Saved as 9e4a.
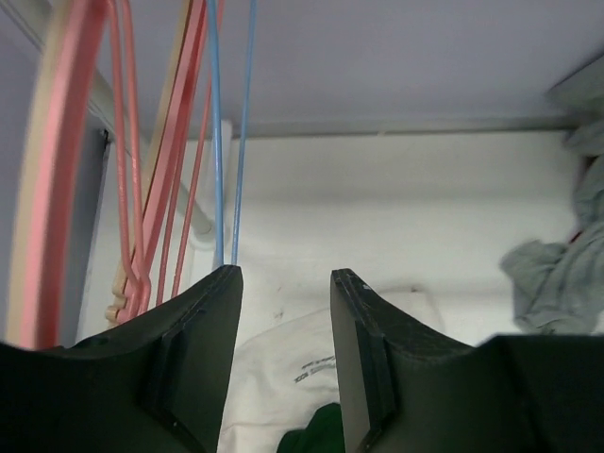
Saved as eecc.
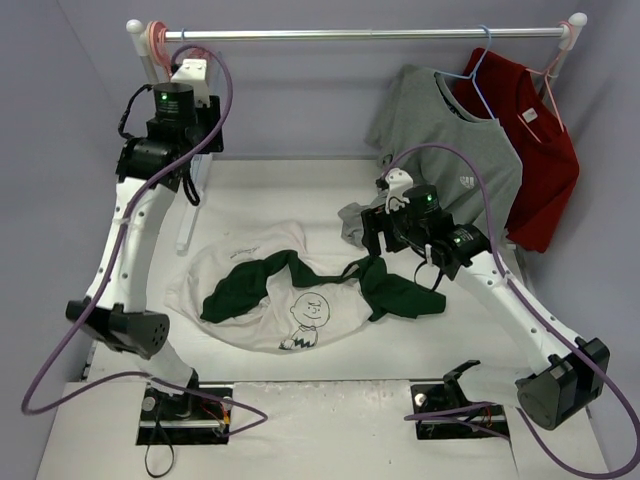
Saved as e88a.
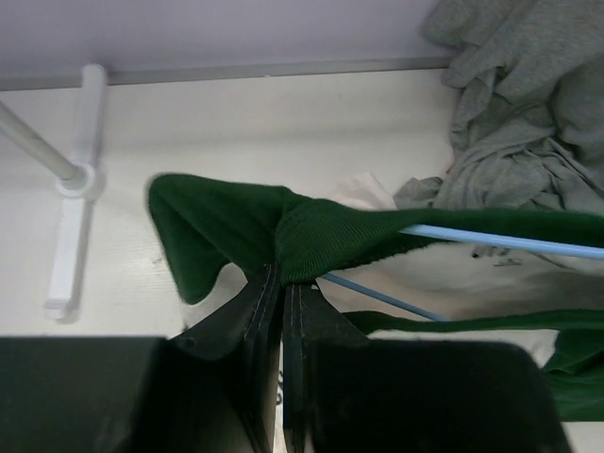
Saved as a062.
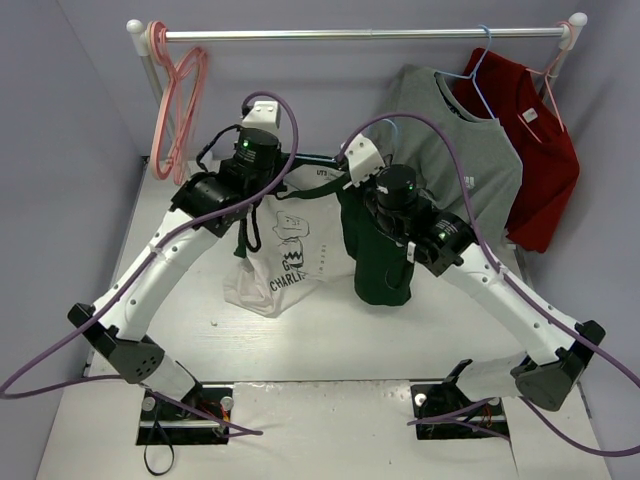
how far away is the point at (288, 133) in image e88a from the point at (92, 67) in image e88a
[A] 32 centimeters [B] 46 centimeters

[A]

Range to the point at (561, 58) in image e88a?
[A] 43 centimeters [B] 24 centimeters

[A]

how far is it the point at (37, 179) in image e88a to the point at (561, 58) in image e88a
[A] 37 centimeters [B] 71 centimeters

[B]

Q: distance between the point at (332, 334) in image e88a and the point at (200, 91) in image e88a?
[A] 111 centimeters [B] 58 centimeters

[B]

